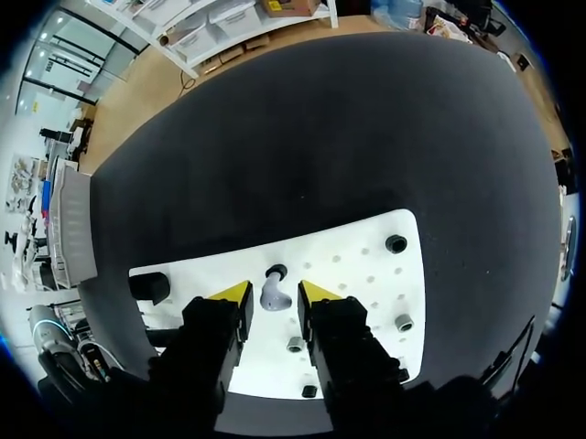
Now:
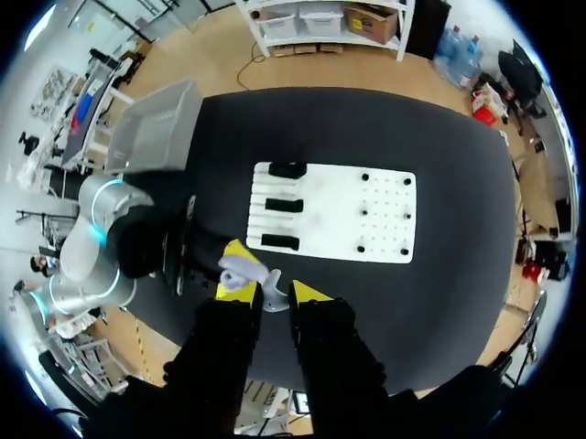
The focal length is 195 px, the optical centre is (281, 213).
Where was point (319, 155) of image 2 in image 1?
[187, 236]
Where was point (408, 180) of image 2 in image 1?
[398, 240]
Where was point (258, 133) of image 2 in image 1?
[124, 219]
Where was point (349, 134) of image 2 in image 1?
[227, 168]
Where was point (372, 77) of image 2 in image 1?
hidden
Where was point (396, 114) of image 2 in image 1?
[322, 73]
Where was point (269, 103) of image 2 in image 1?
[127, 163]
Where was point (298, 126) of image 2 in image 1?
[153, 189]
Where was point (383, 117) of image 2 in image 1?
[294, 91]
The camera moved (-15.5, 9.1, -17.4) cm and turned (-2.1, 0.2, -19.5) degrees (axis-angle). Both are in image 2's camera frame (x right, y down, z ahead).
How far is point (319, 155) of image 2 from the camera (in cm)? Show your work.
Match in image 1: (187, 236)
Lens distortion: too large to triangulate
Depth by eye ~ 33.5 cm
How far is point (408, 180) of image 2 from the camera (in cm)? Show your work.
Match in image 1: (398, 240)
Lens distortion: too large to triangulate
Depth by eye ~ 27.5 cm
